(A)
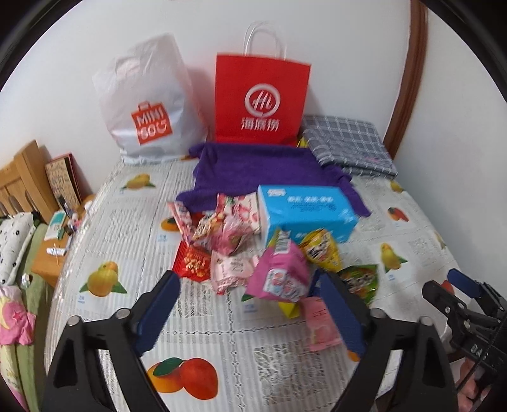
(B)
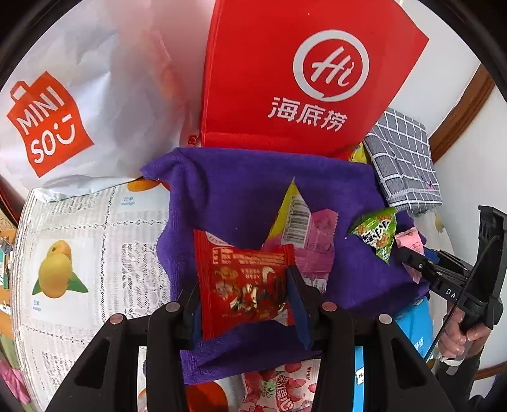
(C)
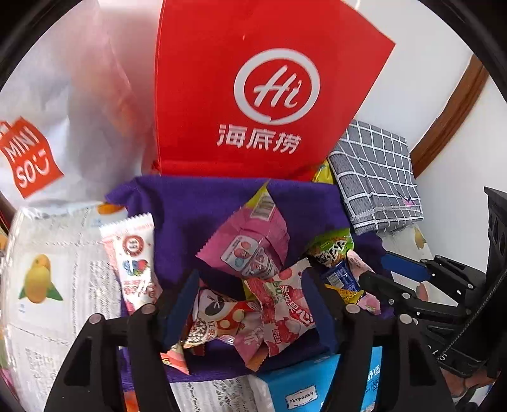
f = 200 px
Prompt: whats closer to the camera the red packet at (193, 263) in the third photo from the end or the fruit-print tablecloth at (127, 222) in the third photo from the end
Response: Should be the red packet.

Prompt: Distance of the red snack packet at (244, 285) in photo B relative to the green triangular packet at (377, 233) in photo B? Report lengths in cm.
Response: They're about 19.0 cm apart.

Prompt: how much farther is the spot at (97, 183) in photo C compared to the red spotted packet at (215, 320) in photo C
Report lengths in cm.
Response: 3.8 cm more distance.

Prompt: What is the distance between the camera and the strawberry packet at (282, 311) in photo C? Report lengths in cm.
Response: About 13.9 cm.

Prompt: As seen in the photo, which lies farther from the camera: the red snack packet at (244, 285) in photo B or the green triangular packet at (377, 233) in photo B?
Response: The green triangular packet sits farther back.

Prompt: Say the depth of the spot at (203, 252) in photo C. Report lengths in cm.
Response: Roughly 13.8 cm.

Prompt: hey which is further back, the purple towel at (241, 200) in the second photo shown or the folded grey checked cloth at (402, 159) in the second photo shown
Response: My answer is the folded grey checked cloth.

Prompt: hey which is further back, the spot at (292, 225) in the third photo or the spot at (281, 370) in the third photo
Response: It would be the spot at (292, 225) in the third photo.

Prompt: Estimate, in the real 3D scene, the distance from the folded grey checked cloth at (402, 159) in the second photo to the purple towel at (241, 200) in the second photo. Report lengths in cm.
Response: Roughly 32.8 cm.

